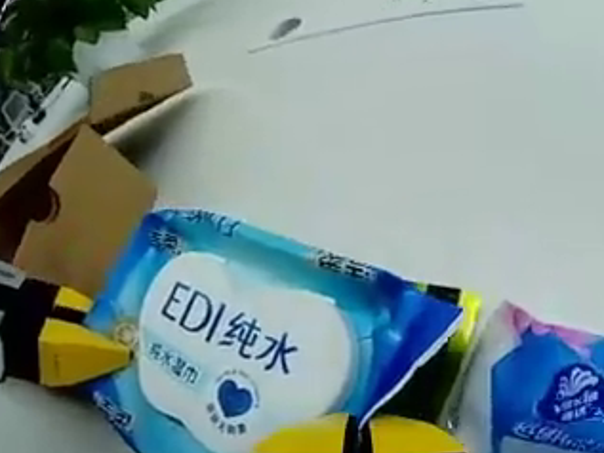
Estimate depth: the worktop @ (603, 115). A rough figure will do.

around 16 cm

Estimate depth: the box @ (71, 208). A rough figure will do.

around 25 cm

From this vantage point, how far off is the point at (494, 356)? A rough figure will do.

around 9 cm

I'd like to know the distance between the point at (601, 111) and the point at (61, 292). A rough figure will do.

around 31 cm

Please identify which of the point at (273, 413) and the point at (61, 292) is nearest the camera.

the point at (273, 413)

